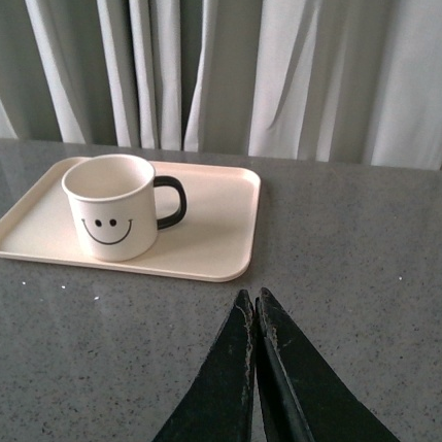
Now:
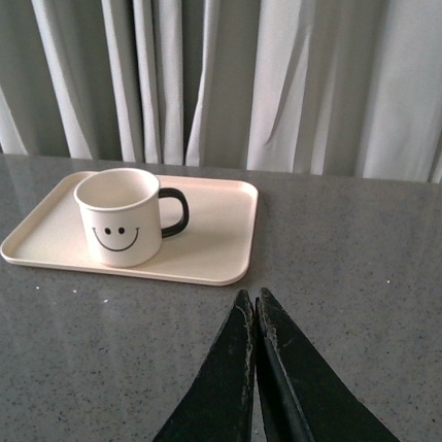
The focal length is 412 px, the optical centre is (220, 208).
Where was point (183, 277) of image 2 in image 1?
[180, 273]
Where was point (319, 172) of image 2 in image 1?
[325, 159]
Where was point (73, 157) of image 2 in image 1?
[65, 141]
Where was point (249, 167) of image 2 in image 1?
[251, 153]
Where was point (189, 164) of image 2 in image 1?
[187, 149]
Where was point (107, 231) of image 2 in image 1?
[98, 223]
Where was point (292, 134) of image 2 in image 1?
[297, 118]
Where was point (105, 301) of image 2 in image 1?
[96, 298]
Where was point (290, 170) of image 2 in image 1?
[294, 156]
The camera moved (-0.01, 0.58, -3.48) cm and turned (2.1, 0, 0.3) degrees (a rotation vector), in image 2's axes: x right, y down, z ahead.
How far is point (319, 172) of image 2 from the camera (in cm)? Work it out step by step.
Same point in image 1: (325, 159)
Lens distortion: small
Without the rotation = (325, 159) rotated by (-2.1, 0, -0.3) degrees = (324, 174)
Shift in x = 324 - 319 = 5 px, too small to triangulate
Depth: about 68.0 cm
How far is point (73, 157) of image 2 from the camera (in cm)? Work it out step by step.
Same point in image 1: (65, 141)
Lens distortion: small
Without the rotation = (65, 141) rotated by (-2.1, 0, -0.3) degrees = (66, 157)
Shift in x = 66 - 73 = -7 px, too small to triangulate
Depth: about 76.1 cm
